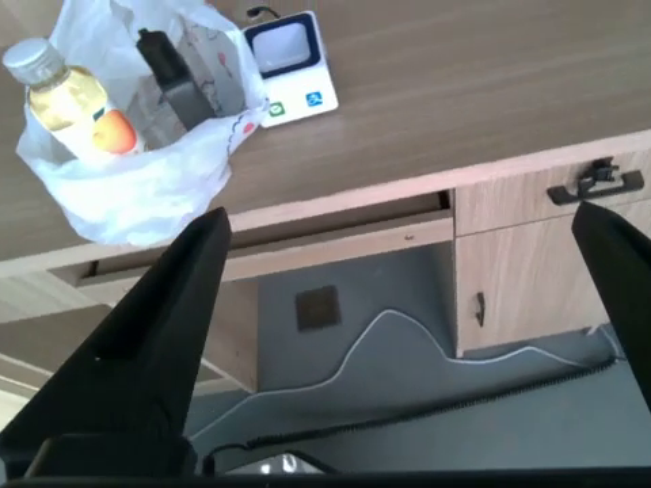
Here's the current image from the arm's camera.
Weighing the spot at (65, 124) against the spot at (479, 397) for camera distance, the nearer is the spot at (65, 124).
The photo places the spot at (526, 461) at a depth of 91 cm.
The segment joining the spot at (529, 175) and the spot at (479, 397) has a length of 69 cm.
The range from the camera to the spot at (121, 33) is 58 cm.
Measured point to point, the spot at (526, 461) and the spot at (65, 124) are 101 cm apart.
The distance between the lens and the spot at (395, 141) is 47 cm.
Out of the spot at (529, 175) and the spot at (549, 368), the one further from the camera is the spot at (549, 368).
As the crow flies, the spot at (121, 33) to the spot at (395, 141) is 38 cm.
